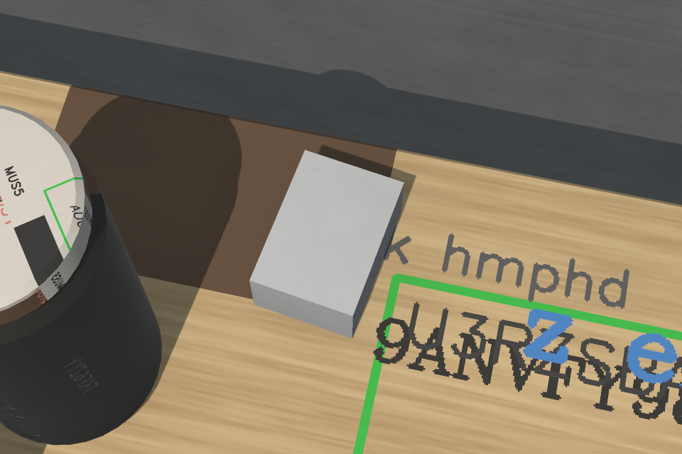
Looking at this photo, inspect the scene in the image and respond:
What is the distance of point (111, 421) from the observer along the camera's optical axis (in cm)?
43.6

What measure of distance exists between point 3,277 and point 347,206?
16.4 centimetres

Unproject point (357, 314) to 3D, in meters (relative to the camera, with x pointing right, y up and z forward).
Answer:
(0.006, -0.033, 0.456)

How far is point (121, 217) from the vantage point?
0.486 meters

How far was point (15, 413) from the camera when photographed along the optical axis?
404 mm

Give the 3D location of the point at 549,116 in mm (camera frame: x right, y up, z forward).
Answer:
(162, 86, 947)

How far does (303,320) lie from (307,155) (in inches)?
2.48

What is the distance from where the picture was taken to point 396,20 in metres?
0.872

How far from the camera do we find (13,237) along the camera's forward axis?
32.8 cm

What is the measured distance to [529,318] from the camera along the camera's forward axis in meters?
0.468

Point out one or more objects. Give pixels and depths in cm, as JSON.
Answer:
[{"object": "block", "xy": [327, 243], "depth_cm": 45.2}]

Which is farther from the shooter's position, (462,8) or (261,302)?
(462,8)

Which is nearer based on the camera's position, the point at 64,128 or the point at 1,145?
the point at 1,145

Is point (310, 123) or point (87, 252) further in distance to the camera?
point (310, 123)

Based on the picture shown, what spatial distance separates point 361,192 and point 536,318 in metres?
0.083

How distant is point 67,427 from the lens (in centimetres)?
42.2

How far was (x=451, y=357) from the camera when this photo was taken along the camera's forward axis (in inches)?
18.20

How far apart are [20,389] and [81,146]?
0.485ft
